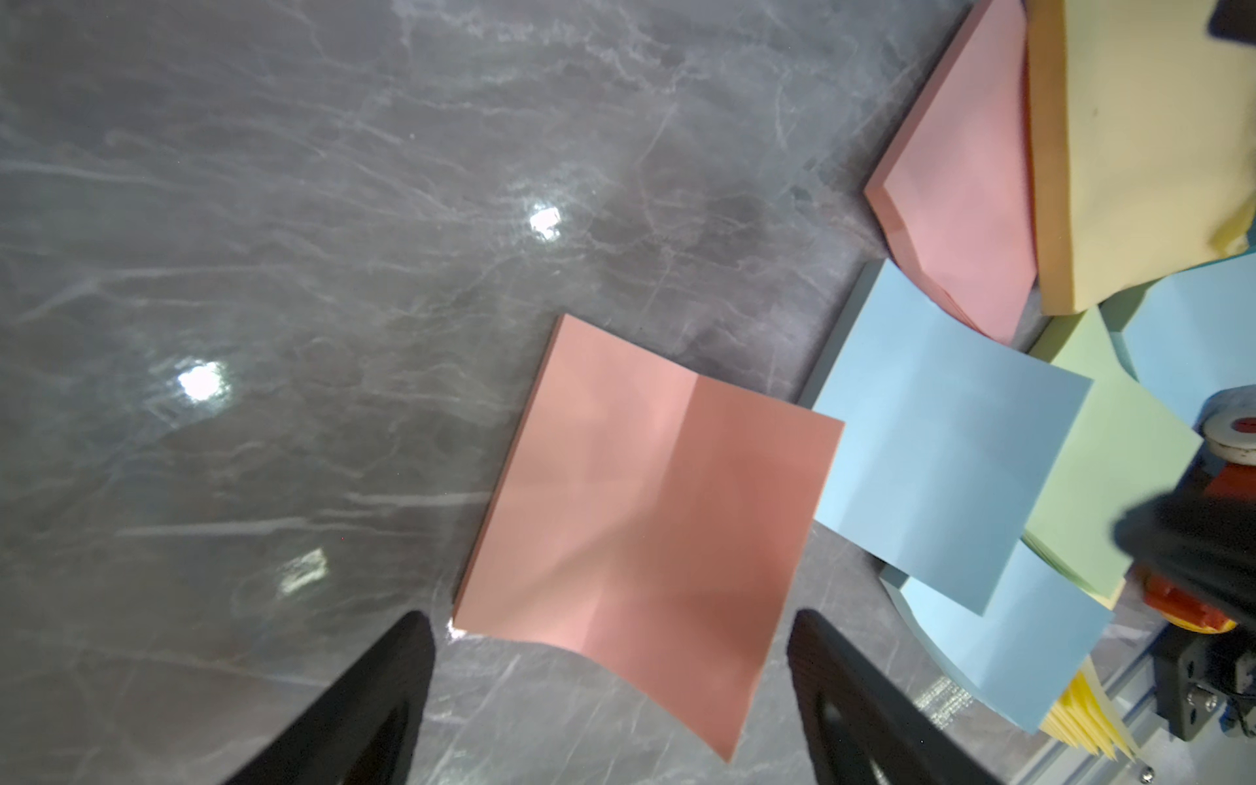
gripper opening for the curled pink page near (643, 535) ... 7 centimeters
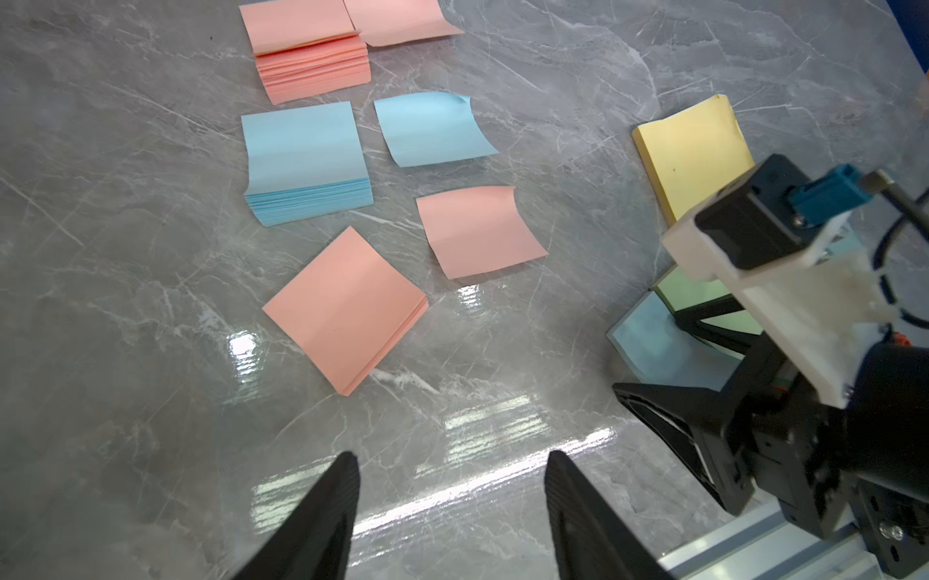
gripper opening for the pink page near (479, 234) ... 7 centimeters
